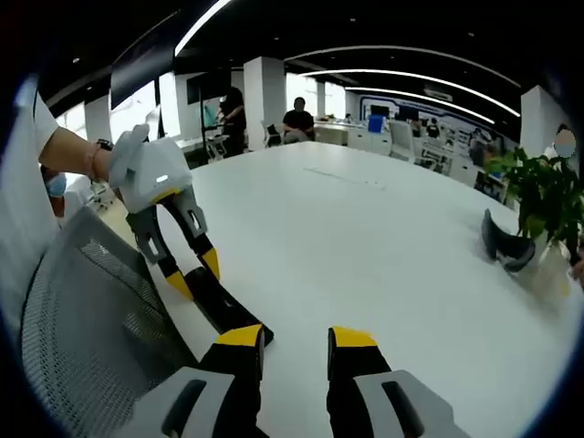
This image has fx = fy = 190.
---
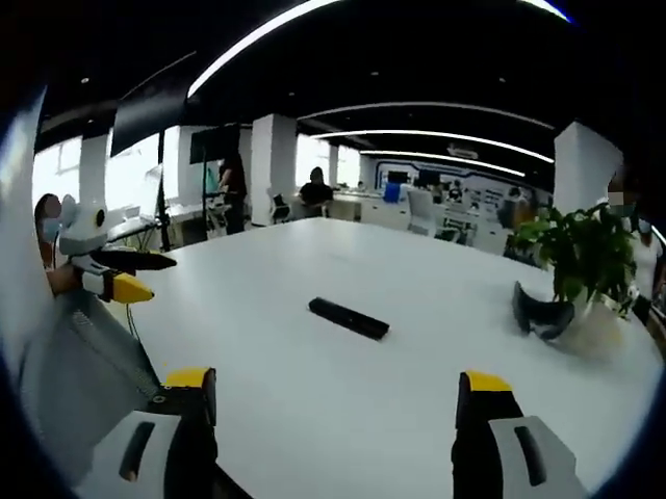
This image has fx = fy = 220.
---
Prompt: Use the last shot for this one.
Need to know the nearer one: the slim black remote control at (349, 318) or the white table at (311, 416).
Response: The white table

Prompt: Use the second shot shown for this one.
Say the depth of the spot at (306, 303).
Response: 0.425 metres

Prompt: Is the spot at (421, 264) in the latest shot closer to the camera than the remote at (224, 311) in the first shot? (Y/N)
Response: N

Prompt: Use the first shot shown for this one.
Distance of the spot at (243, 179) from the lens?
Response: 0.591 metres

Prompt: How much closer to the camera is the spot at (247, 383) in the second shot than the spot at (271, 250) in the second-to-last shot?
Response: 0.072 metres

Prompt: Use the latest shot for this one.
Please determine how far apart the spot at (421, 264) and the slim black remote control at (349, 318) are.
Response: 0.406 metres

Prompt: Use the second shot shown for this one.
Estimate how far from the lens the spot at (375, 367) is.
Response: 0.273 metres

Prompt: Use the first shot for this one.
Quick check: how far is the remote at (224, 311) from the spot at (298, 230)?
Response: 0.197 metres

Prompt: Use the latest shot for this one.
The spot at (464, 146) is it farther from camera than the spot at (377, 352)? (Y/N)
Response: Y

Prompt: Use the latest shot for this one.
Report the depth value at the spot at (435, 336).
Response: 0.334 metres

